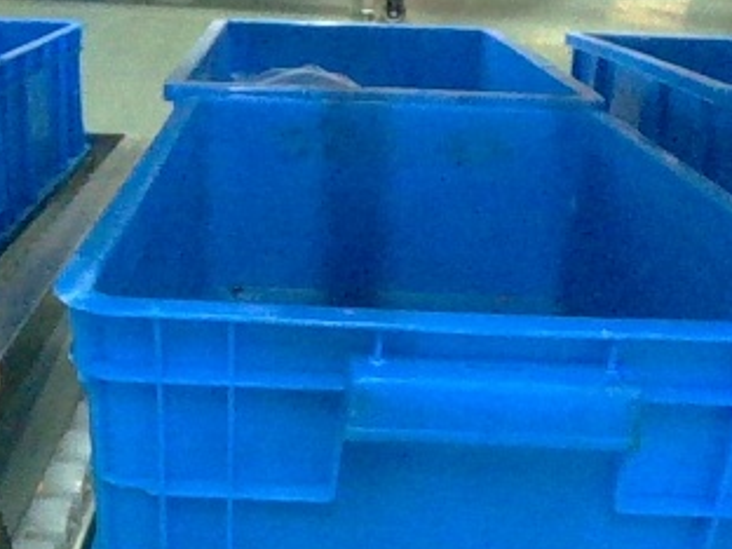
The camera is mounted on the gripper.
**Which one is less deep in the scene, point 681,242 or the large blue crate at pixel 477,397?**
The large blue crate at pixel 477,397

**depth of point 273,52
Answer in centimeters. Round it.**
Around 111 centimetres

**farther from camera: point 587,400 than point 324,158? Reply YES or NO.**
NO

**What's the z-distance of point 522,357 from the camera in centimeters? Round it.**
Around 34 centimetres

**Could you estimate how far point 181,350 is from the camera in centimeters? Round it.**
Around 33 centimetres

**Taking depth into account, what's the distance between point 522,357 and point 681,242 in centimeters? Round it.**
Around 25 centimetres

**Please report the distance between the lens and point 212,348. Answer in centimeters. Round it.**
Around 33 centimetres

**Find the distance between the large blue crate at pixel 477,397 and point 324,158. Answer in centimeters. Round it.**
Around 43 centimetres

